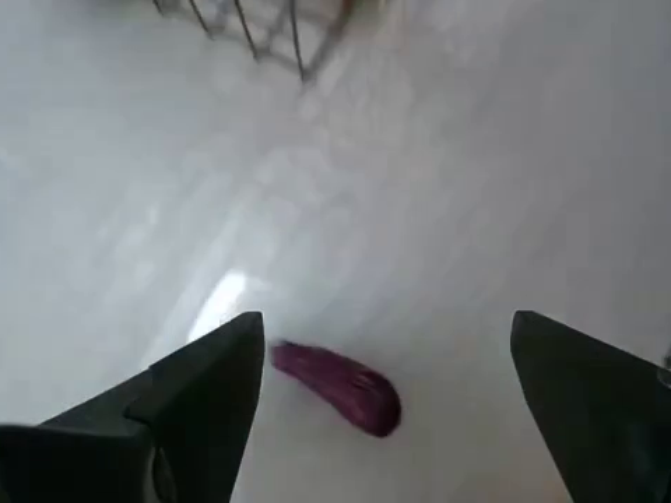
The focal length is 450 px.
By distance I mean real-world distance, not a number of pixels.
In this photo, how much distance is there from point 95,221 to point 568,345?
7.37 inches

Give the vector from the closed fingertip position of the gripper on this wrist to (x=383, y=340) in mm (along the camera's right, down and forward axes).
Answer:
(8, 19, 87)

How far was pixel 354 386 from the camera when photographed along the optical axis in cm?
17.4

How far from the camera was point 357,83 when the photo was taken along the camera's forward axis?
0.717 ft

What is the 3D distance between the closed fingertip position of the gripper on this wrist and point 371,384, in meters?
0.078

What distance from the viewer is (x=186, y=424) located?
68 millimetres

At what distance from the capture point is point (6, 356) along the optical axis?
0.182m

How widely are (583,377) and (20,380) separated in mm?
200

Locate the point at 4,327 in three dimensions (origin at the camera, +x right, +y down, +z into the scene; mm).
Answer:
(-134, 31, 185)

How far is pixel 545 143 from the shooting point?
221 mm

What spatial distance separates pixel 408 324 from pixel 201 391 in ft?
0.452

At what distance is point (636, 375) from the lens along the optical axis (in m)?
0.070

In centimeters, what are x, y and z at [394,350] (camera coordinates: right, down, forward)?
(2.6, 4.3, 19.6)

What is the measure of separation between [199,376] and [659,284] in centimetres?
22.6

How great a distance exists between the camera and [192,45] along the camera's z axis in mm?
216

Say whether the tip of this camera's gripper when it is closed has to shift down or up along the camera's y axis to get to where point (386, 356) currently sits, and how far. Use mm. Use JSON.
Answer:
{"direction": "down", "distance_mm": 26}

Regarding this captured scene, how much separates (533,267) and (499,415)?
69 mm

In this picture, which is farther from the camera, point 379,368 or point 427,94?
point 427,94

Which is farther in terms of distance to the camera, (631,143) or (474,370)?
(631,143)

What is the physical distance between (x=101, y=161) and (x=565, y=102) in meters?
0.224

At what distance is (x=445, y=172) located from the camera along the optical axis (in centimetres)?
21.4

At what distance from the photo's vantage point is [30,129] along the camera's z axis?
0.201 m

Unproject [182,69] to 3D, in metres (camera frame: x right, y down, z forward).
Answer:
(-0.071, -0.085, 0.213)

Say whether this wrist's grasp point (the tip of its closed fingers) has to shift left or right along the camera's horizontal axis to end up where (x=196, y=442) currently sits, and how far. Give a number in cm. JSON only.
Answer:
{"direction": "left", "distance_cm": 3.5}
